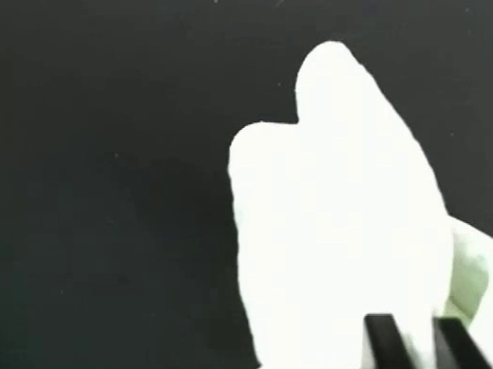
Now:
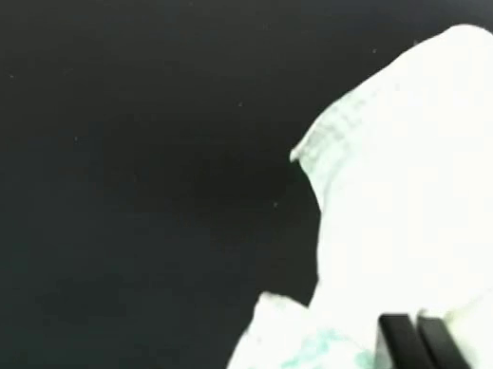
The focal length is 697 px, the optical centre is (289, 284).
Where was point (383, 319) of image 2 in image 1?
moved
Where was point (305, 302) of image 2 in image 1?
out of view
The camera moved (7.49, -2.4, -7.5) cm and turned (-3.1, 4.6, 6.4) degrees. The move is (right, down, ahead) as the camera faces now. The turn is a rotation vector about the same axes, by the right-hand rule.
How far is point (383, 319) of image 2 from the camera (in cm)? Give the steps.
Match in image 1: it moved, so can't triangulate
Estimated depth ≈ 16.4 cm
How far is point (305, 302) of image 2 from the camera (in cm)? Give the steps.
Match in image 1: out of view, so can't triangulate
Estimated depth ≈ 40.7 cm
